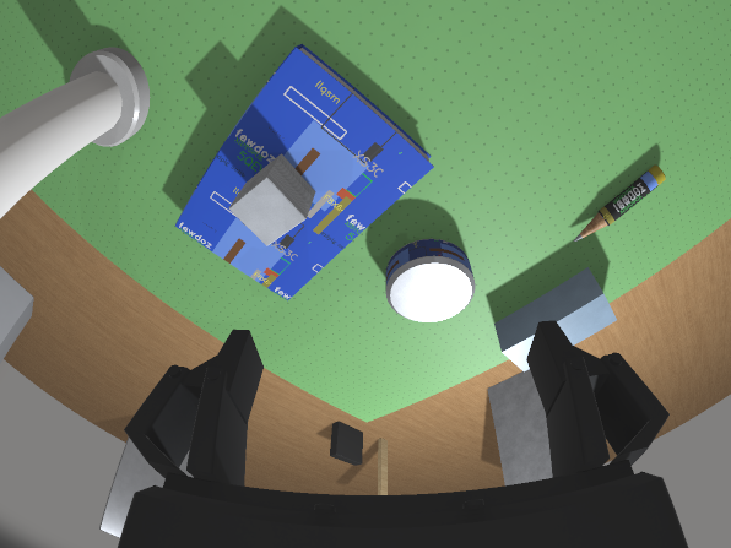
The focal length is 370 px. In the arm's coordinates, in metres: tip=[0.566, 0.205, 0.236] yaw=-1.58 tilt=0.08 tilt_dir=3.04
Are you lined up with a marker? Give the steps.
Marker: at (624, 200)
Where the gripper would land: (390, 151)
Offset right in the image ≈ 0.221 m
Offset up in the image ≈ -0.045 m
Image right, in the arm's axes = (cos(yaw), sin(yaw)) = (cos(-1.58), sin(-1.58)) = (-0.009, -1.000)
Image up, in the arm's axes = (-sin(yaw), cos(yaw)) = (1.000, -0.009)
Move = offset right * image right + offset up * image up = 0.221 * (-0.009, -1.000) + (-0.045) * (1.000, -0.009) = (-0.047, -0.221) m
Target = tip + move = (0.566, 0.205) + (-0.047, -0.221) = (0.519, -0.016) m
Distance to move = sqrt((-0.047)^2 + (-0.221)^2) = 0.226 m
Lined up (within 0.02 m)? 0.226 >= 0.02, so no
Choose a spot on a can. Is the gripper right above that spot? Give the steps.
Can: at (429, 281)
Where the gripper would land: (390, 151)
Offset right in the image ≈ 0.032 m
Offset up in the image ≈ -0.119 m
Image right, in the arm's axes = (cos(yaw), sin(yaw)) = (cos(-1.58), sin(-1.58)) = (-0.009, -1.000)
Image up, in the arm's axes = (-sin(yaw), cos(yaw)) = (1.000, -0.009)
Move = offset right * image right + offset up * image up = 0.032 * (-0.009, -1.000) + (-0.119) * (1.000, -0.009) = (-0.119, -0.031) m
Target = tip + move = (0.566, 0.205) + (-0.119, -0.031) = (0.447, 0.174) m
Distance to move = sqrt((-0.119)^2 + (-0.031)^2) = 0.123 m
Lined up (within 0.02 m)? 0.123 >= 0.02, so no
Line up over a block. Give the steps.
Block: at (274, 200)
Where the gripper would land: (390, 151)
Offset right in the image ≈ -0.082 m
Offset up in the image ≈ -0.015 m
Image right, in the arm's axes = (cos(yaw), sin(yaw)) = (cos(-1.58), sin(-1.58)) = (-0.009, -1.000)
Image up, in the arm's axes = (-sin(yaw), cos(yaw)) = (1.000, -0.009)
Move = offset right * image right + offset up * image up = -0.082 * (-0.009, -1.000) + (-0.015) * (1.000, -0.009) = (-0.014, 0.082) m
Target = tip + move = (0.566, 0.205) + (-0.014, 0.082) = (0.552, 0.287) m
Distance to move = sqrt((-0.014)^2 + 0.082^2) = 0.083 m
Lined up before the move (within 0.02 m)? 0.083 >= 0.02, so no
